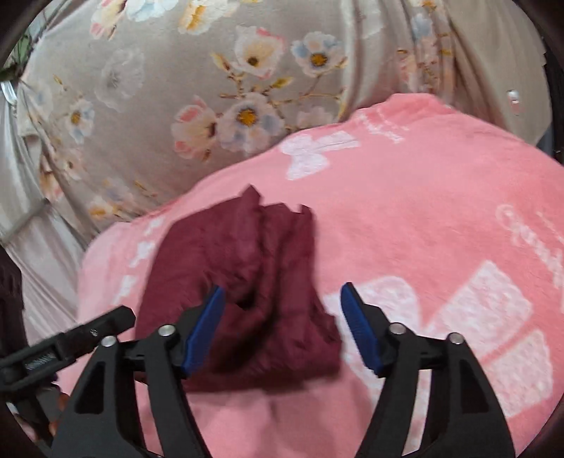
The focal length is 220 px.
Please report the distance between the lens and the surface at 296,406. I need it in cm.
15.4 cm.
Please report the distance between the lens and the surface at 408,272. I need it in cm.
21.1 cm.
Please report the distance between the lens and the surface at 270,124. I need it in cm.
65.8 cm.
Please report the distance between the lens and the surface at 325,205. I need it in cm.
37.6 cm.
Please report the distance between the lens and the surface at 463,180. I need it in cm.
26.4 cm.
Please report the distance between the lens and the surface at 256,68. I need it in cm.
51.4 cm.
